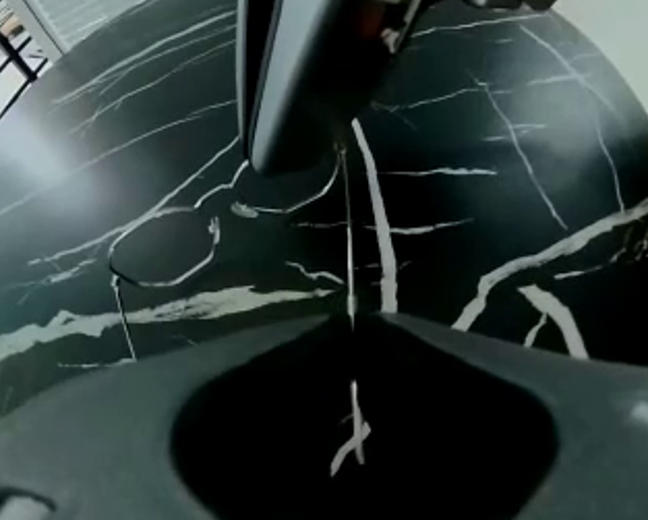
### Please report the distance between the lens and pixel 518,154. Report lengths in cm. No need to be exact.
Approx. 15 centimetres

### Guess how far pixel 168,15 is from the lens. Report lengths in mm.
Approx. 335 millimetres

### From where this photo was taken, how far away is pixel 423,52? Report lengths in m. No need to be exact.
Approx. 0.20 metres

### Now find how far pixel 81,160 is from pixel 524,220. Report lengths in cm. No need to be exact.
Approx. 35 centimetres

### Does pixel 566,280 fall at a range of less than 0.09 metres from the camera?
Nope

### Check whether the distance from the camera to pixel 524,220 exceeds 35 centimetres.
Nope

